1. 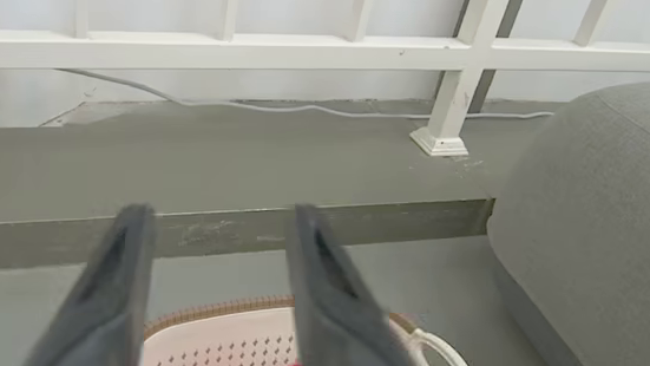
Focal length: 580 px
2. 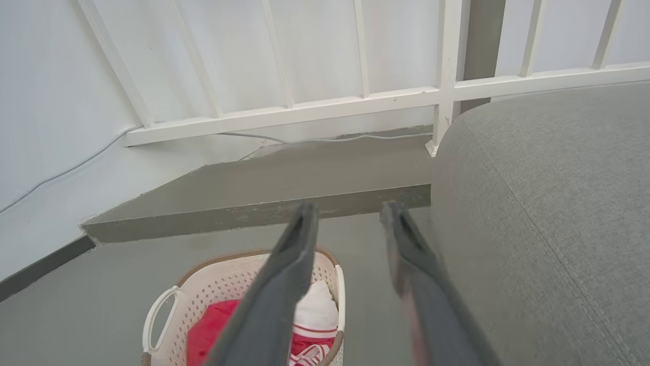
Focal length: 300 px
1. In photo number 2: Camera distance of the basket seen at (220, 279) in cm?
55 centimetres
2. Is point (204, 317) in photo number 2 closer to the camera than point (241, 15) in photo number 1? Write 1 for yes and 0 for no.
1
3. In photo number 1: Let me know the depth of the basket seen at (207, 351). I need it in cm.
54 centimetres
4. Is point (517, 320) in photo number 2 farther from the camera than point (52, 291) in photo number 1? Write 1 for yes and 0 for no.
0
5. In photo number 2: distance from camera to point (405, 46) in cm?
90 centimetres
